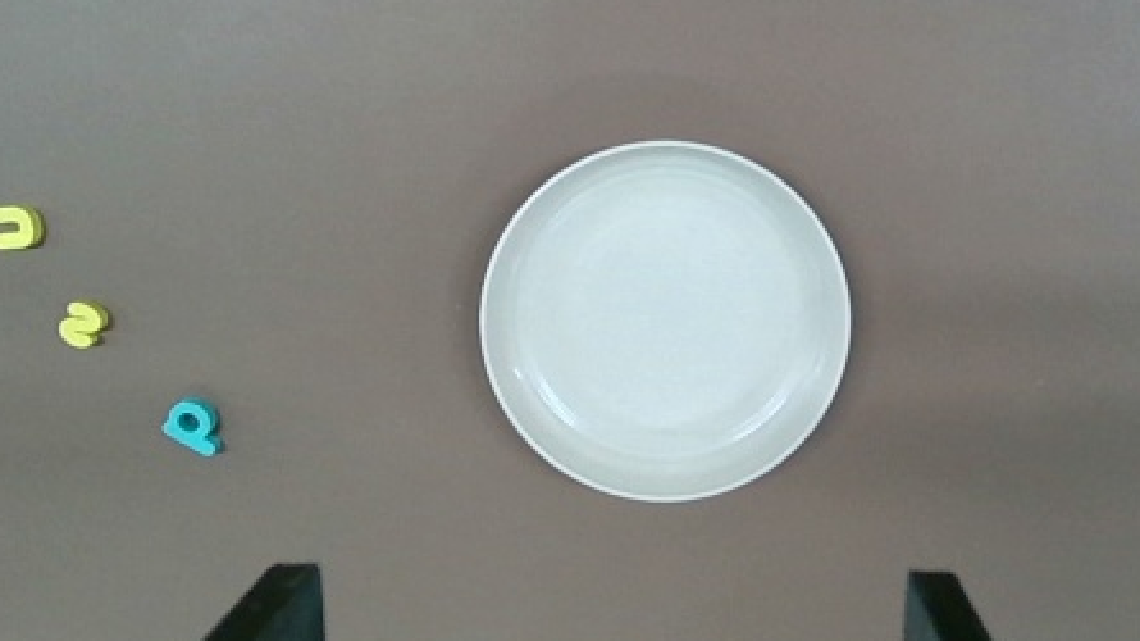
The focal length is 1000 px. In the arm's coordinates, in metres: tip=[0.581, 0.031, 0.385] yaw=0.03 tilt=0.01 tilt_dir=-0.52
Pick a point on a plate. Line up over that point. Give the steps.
Plate: at (667, 306)
Where the gripper would land: (652, 255)
Error right in the image ≈ 0.008 m
Error up in the image ≈ -0.028 m
Image right, in the arm's axes = (cos(yaw), sin(yaw)) = (cos(0.03), sin(0.03)) = (1.000, 0.030)
Image up, in the arm's axes = (-sin(yaw), cos(yaw)) = (-0.030, 1.000)
Move = error right * image right + error up * image up = 0.008 * (1.000, 0.030) + (-0.028) * (-0.030, 1.000) = (0.009, -0.028) m
Goal = tip + move = (0.581, 0.031) + (0.009, -0.028) = (0.590, 0.003) m
Length of the move = sqrt(0.009^2 + (-0.028)^2) = 0.029 m
Already lined up (within 0.02 m)? 0.029 >= 0.02, so no
